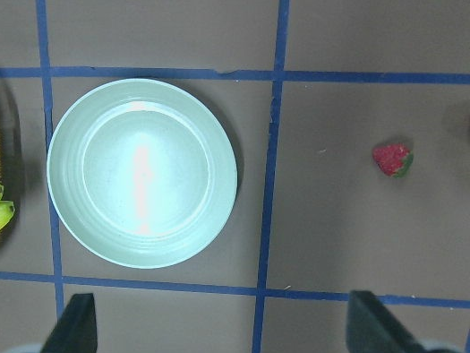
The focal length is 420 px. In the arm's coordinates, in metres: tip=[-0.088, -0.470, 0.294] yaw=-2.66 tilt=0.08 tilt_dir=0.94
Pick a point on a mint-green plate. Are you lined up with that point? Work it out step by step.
Mint-green plate: pixel (142, 170)
Where the gripper would land: (228, 171)
Offset right in the picture: about -0.091 m
Offset up in the picture: about -0.001 m
Picture right, in the arm's axes = (cos(yaw), sin(yaw)) = (cos(-2.66), sin(-2.66)) = (-0.886, -0.463)
Picture up, in the arm's axes = (-sin(yaw), cos(yaw)) = (0.463, -0.886)
Move = offset right * picture right + offset up * picture up = -0.091 * (-0.886, -0.463) + (-0.001) * (0.463, -0.886) = (0.080, 0.043) m
Target = tip + move = (-0.088, -0.470) + (0.080, 0.043) = (-0.008, -0.427) m
Distance to move = sqrt(0.080^2 + 0.043^2) = 0.091 m
Lined up (within 0.02 m)? 0.091 >= 0.02, so no
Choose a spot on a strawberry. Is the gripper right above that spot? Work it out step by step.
Strawberry: pixel (393, 159)
Where the gripper would land: (228, 171)
Offset right in the picture: about 0.158 m
Offset up in the picture: about 0.012 m
Picture right, in the arm's axes = (cos(yaw), sin(yaw)) = (cos(-2.66), sin(-2.66)) = (-0.886, -0.463)
Picture up, in the arm's axes = (-sin(yaw), cos(yaw)) = (0.463, -0.886)
Move = offset right * picture right + offset up * picture up = 0.158 * (-0.886, -0.463) + 0.012 * (0.463, -0.886) = (-0.134, -0.084) m
Target = tip + move = (-0.088, -0.470) + (-0.134, -0.084) = (-0.222, -0.554) m
Distance to move = sqrt((-0.134)^2 + (-0.084)^2) = 0.158 m
Lined up (within 0.02 m)? 0.158 >= 0.02, so no
